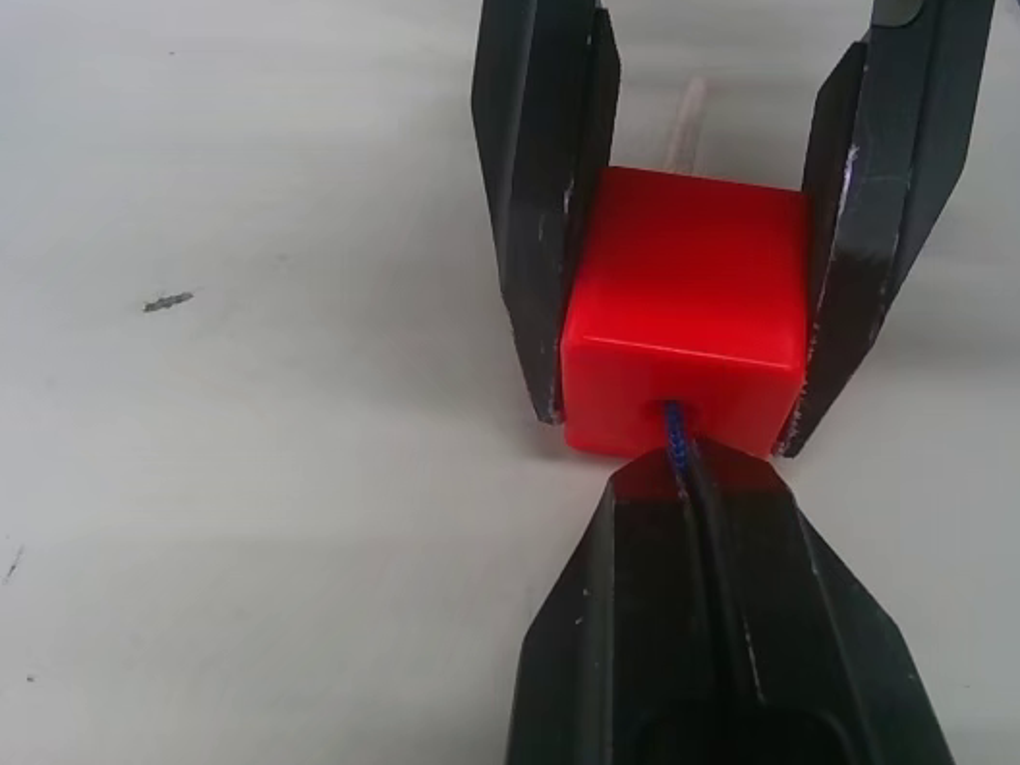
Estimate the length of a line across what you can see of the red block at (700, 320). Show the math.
Physical size ~ 2.9 cm
Edges: (568, 305), (806, 332)
Size in the image = sqrt((806 - 568)**2 + (332 - 305)**2) = 240 px
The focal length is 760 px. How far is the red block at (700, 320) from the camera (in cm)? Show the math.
Distance = focal length * physical size / size in the image = 760 * 2.9 / 240 = 9.2 cm
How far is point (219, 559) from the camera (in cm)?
10.7
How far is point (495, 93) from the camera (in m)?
0.09
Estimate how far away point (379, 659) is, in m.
0.10
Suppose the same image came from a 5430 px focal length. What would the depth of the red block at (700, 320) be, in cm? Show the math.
Distance = focal length * physical size / size in the image = 5430 * 2.9 / 240 = 65.6 cm
